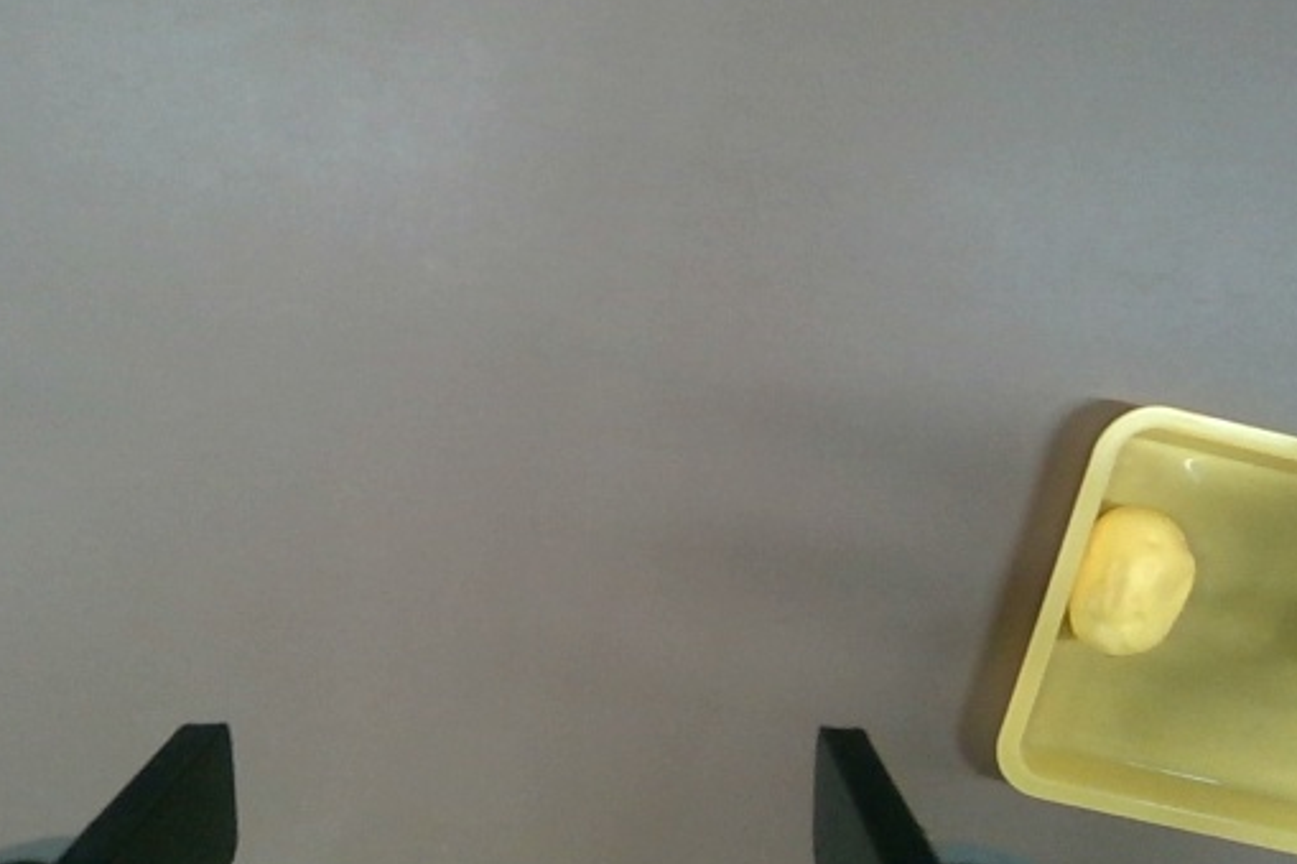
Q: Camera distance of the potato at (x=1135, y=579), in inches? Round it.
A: 23 in
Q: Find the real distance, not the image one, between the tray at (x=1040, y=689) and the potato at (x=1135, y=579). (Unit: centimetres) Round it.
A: 10 cm
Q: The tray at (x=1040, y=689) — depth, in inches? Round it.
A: 25 in
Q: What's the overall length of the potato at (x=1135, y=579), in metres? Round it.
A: 0.09 m
